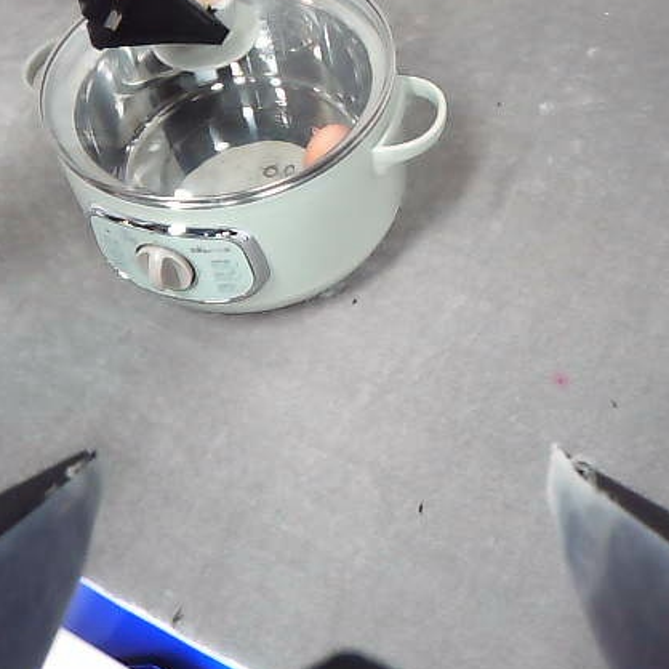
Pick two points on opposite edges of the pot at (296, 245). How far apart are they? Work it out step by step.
Physical size ~ 22.8 cm
Edge pixels: (88, 218), (394, 55)
Size in the image = sqrt((394 - 88)**2 + (218 - 55)**2) = 347 px
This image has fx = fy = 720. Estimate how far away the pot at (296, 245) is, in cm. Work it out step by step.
Distance from the camera = focal length * physical size / size in the image = 720 * 22.8 / 347 = 47.3 cm
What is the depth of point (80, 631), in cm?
43.7
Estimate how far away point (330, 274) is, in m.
0.504
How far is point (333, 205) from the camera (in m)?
0.455
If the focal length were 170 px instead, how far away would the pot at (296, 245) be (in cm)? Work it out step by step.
Distance from the camera = focal length * physical size / size in the image = 170 * 22.8 / 347 = 11.2 cm
